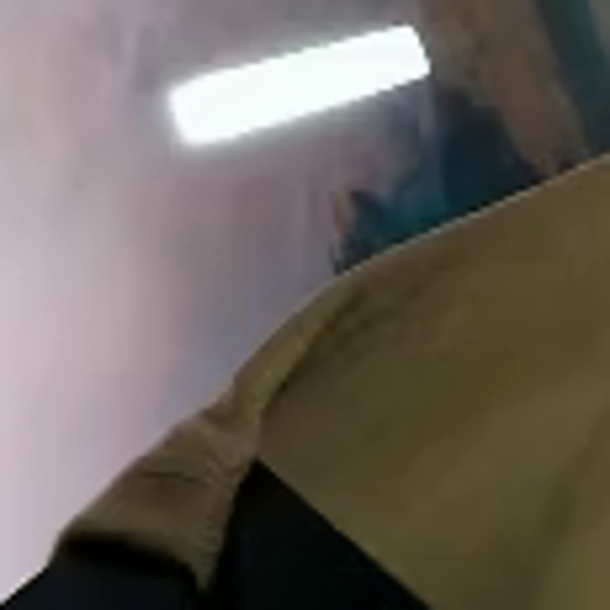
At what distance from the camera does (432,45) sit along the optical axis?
0.768 metres

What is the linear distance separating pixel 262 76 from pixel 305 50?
41 millimetres

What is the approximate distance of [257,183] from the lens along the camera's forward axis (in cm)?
63.5

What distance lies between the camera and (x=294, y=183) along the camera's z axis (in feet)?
2.154

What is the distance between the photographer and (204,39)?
62.7 cm

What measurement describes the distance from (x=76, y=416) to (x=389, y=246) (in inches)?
9.20

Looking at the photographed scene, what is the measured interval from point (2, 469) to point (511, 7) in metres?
0.501

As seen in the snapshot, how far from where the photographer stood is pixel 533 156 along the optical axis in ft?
2.716

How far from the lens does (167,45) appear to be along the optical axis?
60.8 cm

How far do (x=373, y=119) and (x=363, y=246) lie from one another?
3.07 inches

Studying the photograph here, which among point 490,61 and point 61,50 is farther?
point 490,61

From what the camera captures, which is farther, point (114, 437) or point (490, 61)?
point (490, 61)

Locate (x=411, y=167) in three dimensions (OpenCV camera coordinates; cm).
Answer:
(6.0, -7.8, 73.0)

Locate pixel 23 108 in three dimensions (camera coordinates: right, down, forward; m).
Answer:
(-0.120, -0.084, 0.539)

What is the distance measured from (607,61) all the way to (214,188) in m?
0.420

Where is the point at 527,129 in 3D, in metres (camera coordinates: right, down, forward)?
(0.142, -0.112, 0.829)

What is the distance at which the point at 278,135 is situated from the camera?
0.653 meters

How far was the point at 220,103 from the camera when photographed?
0.626 meters

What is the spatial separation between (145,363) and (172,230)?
0.065 meters

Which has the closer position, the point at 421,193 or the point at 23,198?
the point at 23,198

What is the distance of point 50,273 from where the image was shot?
0.532 metres
